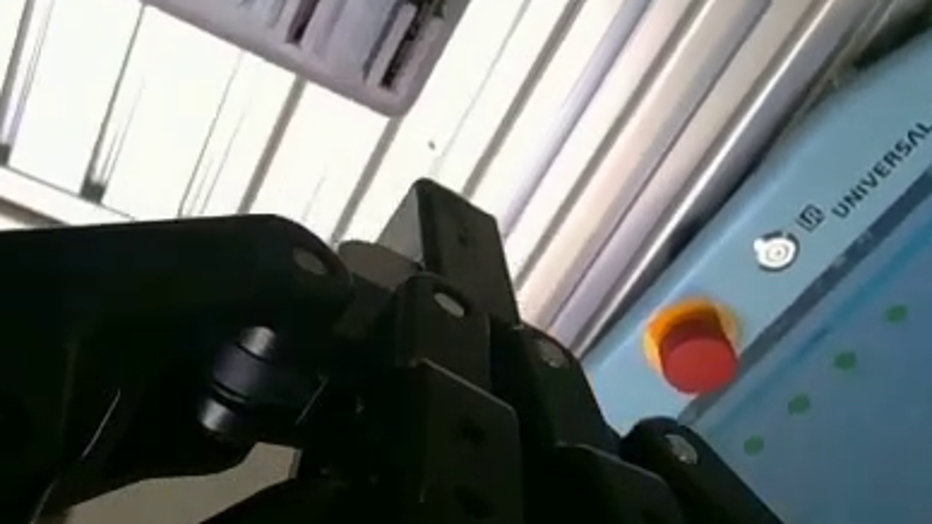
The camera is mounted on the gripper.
The camera depth at the red button is 36.7 cm.
Measured across, the red button comes to 2.8 cm.
